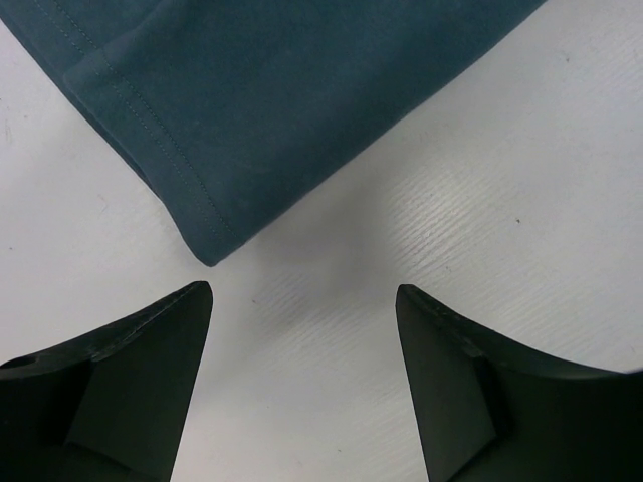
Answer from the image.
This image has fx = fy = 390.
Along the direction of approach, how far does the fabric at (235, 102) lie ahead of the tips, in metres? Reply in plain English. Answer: 0.077 meters in the pointing direction.
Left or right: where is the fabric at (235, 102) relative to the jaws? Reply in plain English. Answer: That's left.
